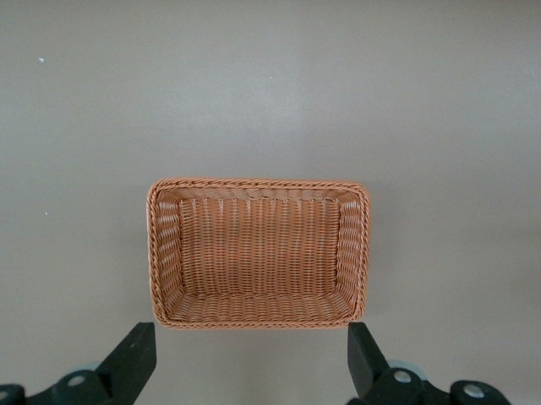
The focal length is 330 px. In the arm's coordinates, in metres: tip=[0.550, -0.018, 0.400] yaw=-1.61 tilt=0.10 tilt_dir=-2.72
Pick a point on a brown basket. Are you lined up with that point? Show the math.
Brown basket: pixel (248, 252)
Going straight down, the gripper lands at: (256, 201)
Error right in the picture ≈ -0.015 m
Error up in the picture ≈ -0.090 m
Picture right, in the arm's axes = (cos(yaw), sin(yaw)) = (cos(-1.61), sin(-1.61)) = (-0.039, -0.999)
Picture up, in the arm's axes = (-sin(yaw), cos(yaw)) = (0.999, -0.039)
Move = error right * picture right + error up * picture up = -0.015 * (-0.039, -0.999) + (-0.090) * (0.999, -0.039) = (-0.089, 0.018) m
New position = tip + move = (0.550, -0.018) + (-0.089, 0.018) = (0.461, 0.000) m
Length of the move = sqrt((-0.089)^2 + 0.018^2) = 0.091 m
Lined up (within 0.02 m)? 0.091 >= 0.02, so no
